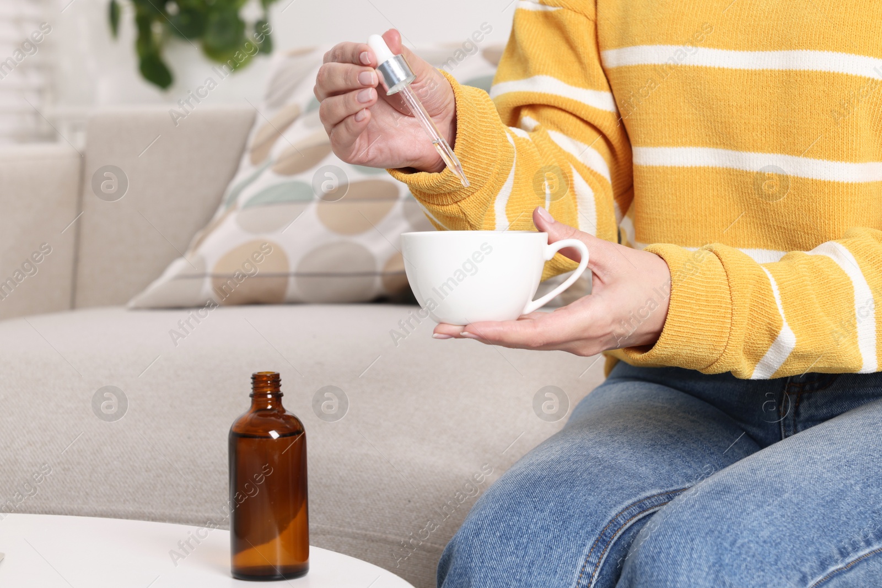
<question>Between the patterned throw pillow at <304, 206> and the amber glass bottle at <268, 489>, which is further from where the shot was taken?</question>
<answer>patterned throw pillow</answer>
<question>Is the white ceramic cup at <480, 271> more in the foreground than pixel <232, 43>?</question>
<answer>yes</answer>
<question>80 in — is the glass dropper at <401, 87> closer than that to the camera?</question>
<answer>yes</answer>
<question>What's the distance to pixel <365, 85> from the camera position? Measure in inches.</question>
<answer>31.5</answer>
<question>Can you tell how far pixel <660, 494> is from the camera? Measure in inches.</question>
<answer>31.0</answer>
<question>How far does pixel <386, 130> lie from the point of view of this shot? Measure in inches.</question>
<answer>33.8</answer>
